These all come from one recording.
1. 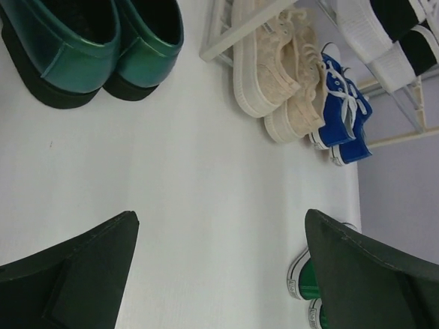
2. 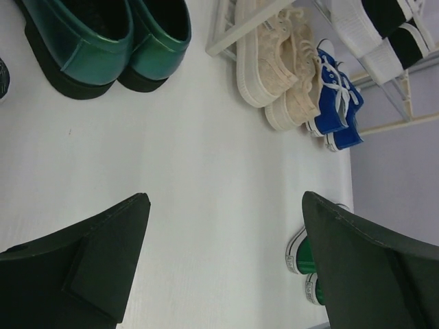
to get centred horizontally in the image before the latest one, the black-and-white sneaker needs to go left.
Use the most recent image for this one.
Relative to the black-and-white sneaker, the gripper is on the left.
